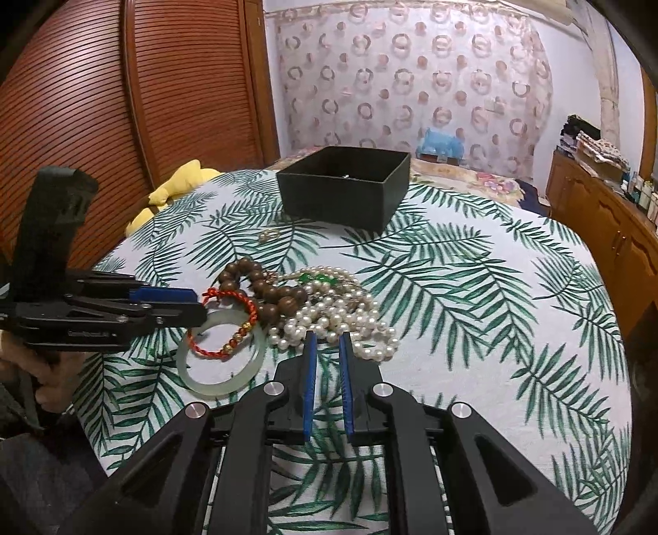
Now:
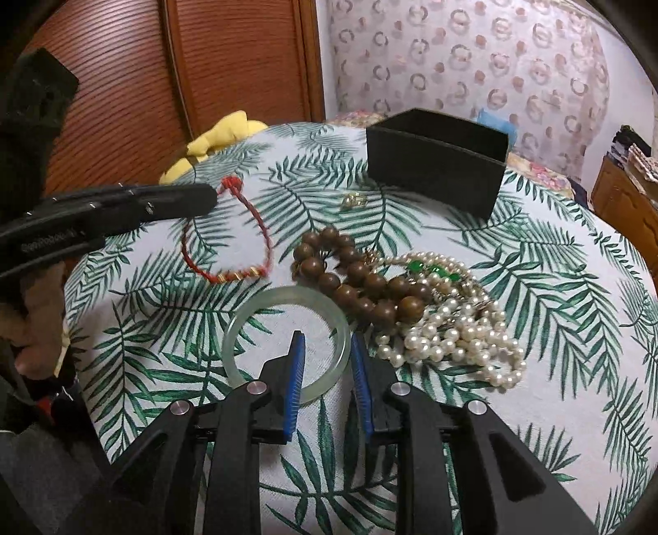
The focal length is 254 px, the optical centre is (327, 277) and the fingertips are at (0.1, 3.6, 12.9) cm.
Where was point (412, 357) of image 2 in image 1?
[293, 340]
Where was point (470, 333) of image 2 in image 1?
[336, 319]
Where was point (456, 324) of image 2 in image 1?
[326, 313]
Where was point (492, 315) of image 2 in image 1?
[364, 305]
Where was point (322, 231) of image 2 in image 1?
[239, 261]
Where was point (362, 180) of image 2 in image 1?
[279, 218]
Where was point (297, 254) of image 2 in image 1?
[219, 279]
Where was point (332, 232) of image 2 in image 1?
[246, 261]
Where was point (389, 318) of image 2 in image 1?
[273, 314]
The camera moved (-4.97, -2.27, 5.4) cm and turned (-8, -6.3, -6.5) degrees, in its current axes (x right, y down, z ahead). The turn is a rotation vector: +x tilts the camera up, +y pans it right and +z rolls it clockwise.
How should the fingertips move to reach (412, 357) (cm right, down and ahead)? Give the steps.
Match in image 1: (293, 340)
Lens distortion: too large to triangulate
Estimated depth ≈ 11.4 cm
Right of the camera ≈ 4.1 cm
Down from the camera ≈ 3.8 cm
Offset = (right, down, depth) - fingertips = (4.1, 3.8, 11.4) - (0.1, 3.6, 12.9) = (4.0, 0.2, -1.5) cm
Between the fingers? maybe
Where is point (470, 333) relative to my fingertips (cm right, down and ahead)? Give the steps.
Match in image 1: (336, 319)
Lens distortion: too large to triangulate
Estimated depth ≈ 11.1 cm
Right of the camera ≈ 7.2 cm
Down from the camera ≈ 2.8 cm
Offset = (right, down, depth) - fingertips = (7.2, 2.8, 11.1) - (0.1, 3.6, 12.9) = (7.1, -0.8, -1.8) cm
Between the fingers? no
